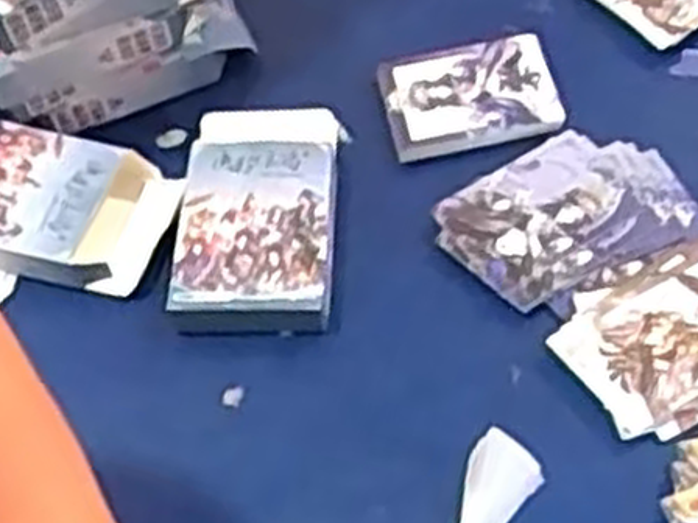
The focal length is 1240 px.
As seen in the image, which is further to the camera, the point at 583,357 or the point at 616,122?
the point at 616,122

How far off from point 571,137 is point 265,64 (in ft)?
0.614

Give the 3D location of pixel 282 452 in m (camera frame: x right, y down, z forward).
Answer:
(-0.031, 0.090, 0.587)

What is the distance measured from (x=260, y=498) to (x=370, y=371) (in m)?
0.083

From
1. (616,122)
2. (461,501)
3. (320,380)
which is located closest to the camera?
(461,501)

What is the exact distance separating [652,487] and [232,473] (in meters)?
0.193

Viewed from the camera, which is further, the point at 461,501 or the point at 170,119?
the point at 170,119

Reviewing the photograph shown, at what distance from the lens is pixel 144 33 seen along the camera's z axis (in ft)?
2.132

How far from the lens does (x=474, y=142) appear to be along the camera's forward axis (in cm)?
66.9

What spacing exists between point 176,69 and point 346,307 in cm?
18.0

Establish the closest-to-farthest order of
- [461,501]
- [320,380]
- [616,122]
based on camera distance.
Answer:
[461,501] < [320,380] < [616,122]

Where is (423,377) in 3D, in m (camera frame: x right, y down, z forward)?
(0.036, 0.056, 0.601)

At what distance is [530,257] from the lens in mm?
620

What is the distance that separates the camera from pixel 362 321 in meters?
0.625

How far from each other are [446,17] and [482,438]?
0.284m

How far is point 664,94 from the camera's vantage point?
68.6 cm

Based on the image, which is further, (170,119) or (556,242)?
(170,119)

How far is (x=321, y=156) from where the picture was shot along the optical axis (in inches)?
25.54

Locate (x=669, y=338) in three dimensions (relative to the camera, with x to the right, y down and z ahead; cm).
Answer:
(15.3, 3.7, 58.4)

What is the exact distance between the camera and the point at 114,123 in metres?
0.697

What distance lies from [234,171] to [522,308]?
6.54 inches

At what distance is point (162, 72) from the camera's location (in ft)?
2.313

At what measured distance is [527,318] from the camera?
608 millimetres
